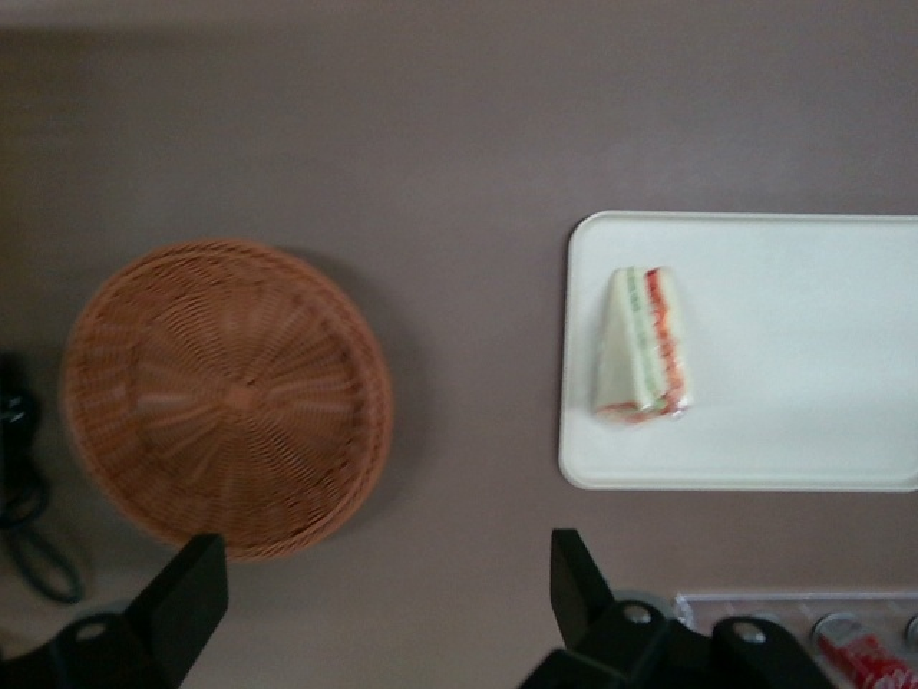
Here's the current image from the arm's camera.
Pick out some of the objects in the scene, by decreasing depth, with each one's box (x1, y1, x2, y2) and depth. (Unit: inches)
1. red soda can: [813, 613, 918, 689], 22.3 in
2. brown wicker basket: [62, 241, 393, 560], 20.9 in
3. white tray: [559, 212, 918, 491], 20.8 in
4. wrapped sandwich: [595, 267, 691, 423], 18.1 in

